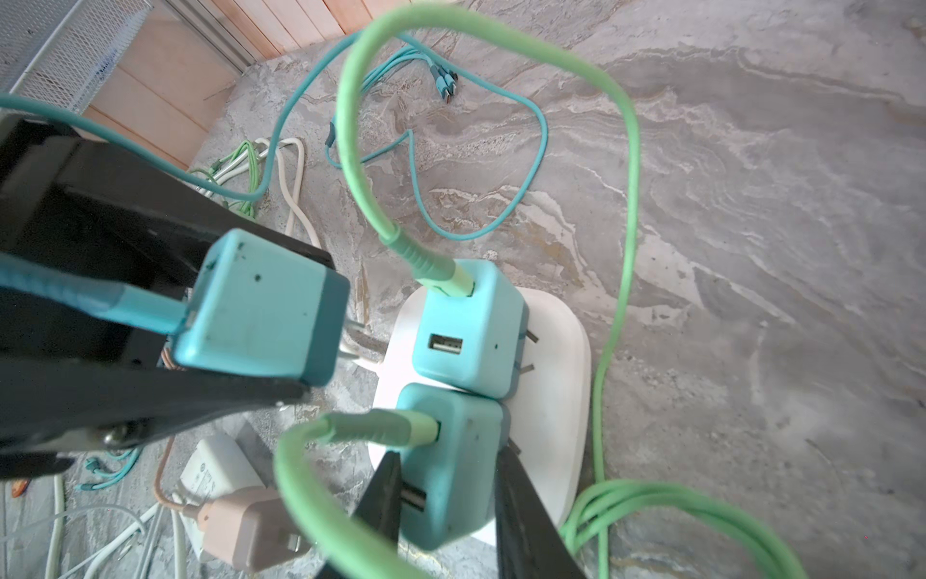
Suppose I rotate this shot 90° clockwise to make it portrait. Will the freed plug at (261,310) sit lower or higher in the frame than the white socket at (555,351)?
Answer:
Higher
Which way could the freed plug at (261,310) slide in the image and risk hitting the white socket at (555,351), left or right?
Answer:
Right
